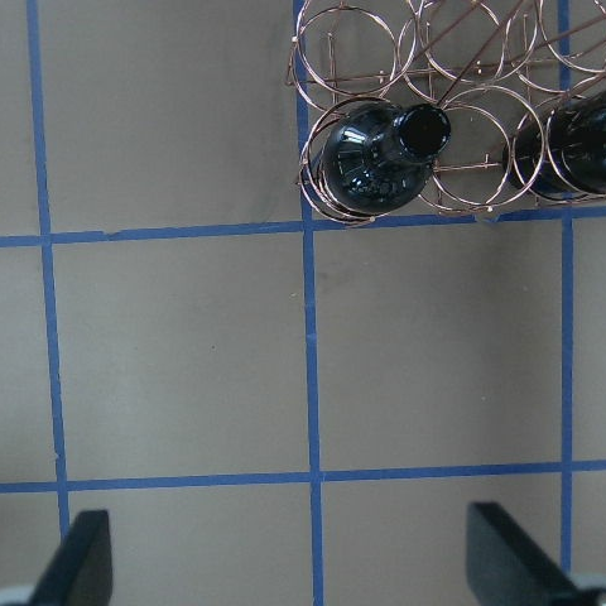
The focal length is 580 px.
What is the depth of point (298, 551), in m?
0.567
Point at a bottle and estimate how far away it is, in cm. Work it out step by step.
Position in the image: (366, 182)
Edges: (334, 128), (428, 176)
Apparent span = √((428 − 334)² + (176 − 128)²) = 106 px
True span ≈ 6.9 cm
Distance from the camera = focal length × true span / apparent span = 580 × 6.9 / 106 = 37.8 cm
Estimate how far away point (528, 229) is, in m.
0.537
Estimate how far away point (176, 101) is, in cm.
53.5
